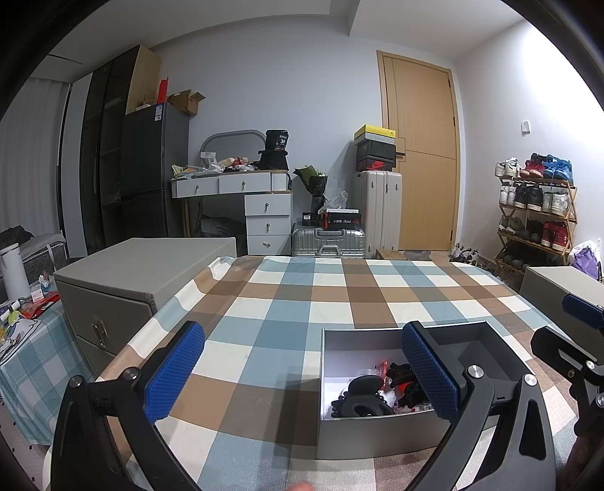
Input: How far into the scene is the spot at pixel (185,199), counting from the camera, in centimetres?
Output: 169.6 centimetres
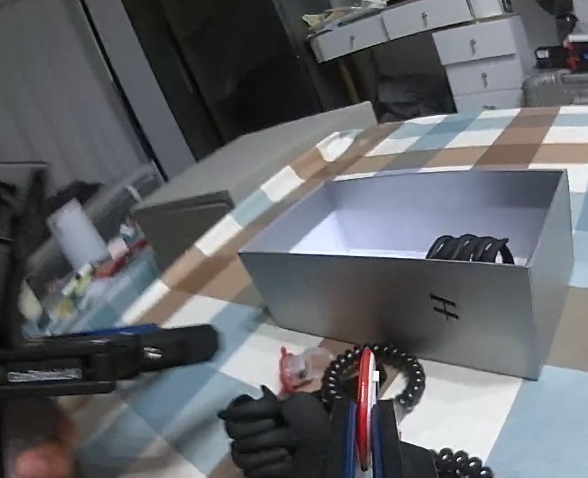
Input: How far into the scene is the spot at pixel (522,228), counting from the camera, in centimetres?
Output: 21.7 centimetres
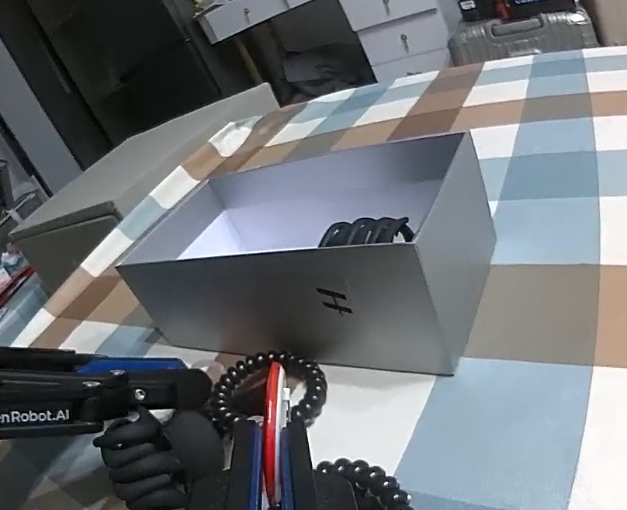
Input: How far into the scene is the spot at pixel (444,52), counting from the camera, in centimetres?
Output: 158.5 centimetres
